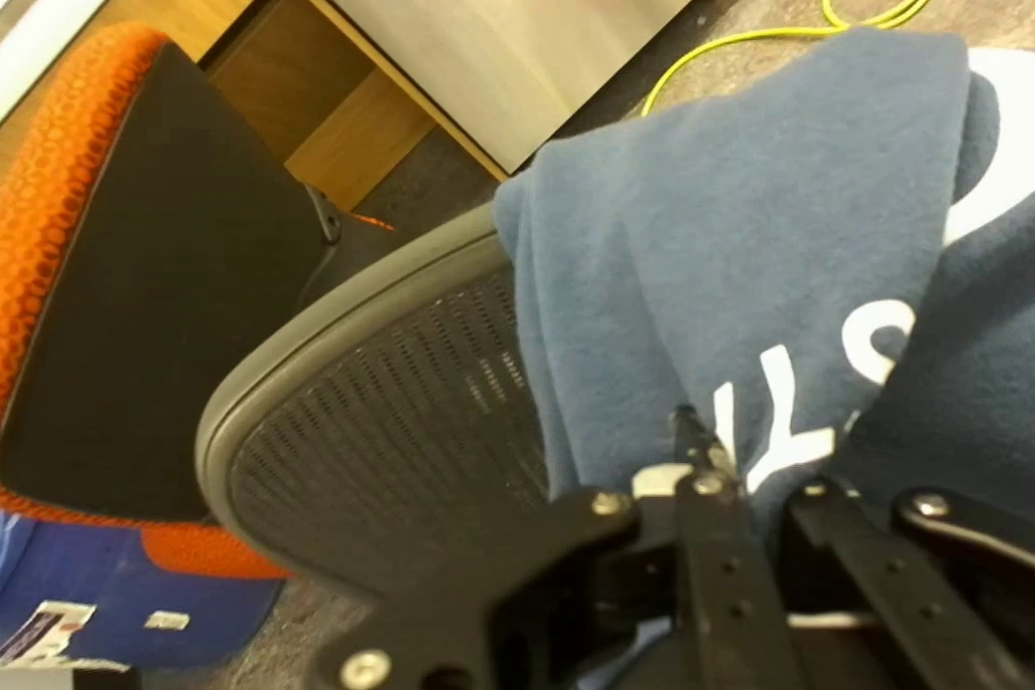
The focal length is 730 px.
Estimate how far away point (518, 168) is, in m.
1.576
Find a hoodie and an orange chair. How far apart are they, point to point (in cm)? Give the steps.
Hoodie: pixel (765, 219), depth: about 15.3 cm
Orange chair: pixel (49, 279), depth: about 57.3 cm
Difference in the image plane: about 45.5 cm
Depth difference = 57.3 - 15.3 = 42.0 cm
Straight-line distance = sqrt(difference in the image plane^2 + depth difference^2) = sqrt(45.5^2 + 42.0^2) = 61.9 cm
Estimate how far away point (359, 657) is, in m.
0.087
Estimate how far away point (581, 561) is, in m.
0.109
